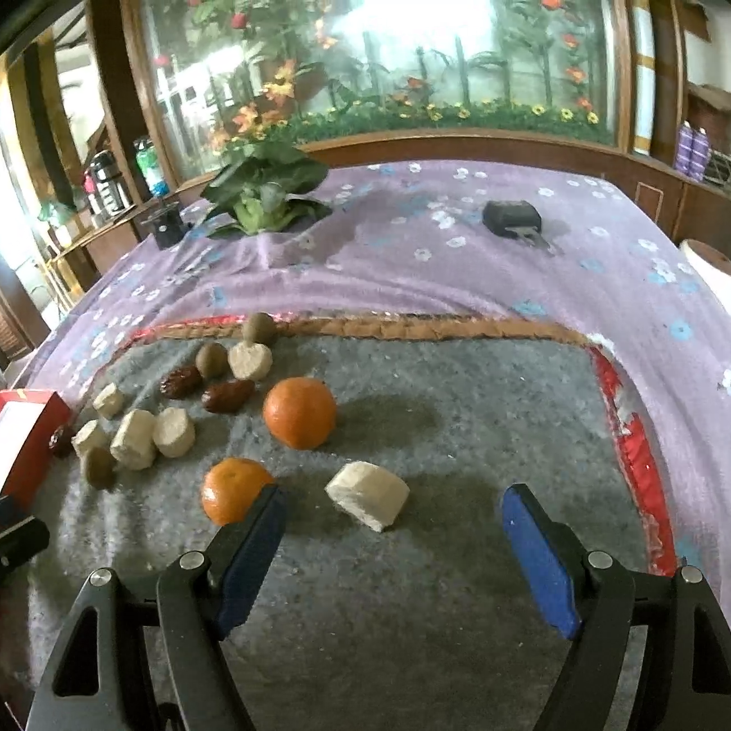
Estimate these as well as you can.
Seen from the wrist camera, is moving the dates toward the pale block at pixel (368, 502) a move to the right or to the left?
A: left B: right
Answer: B: right
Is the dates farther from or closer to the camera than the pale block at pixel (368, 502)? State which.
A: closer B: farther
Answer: B: farther
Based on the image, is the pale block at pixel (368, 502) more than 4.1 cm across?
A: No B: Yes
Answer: A: No
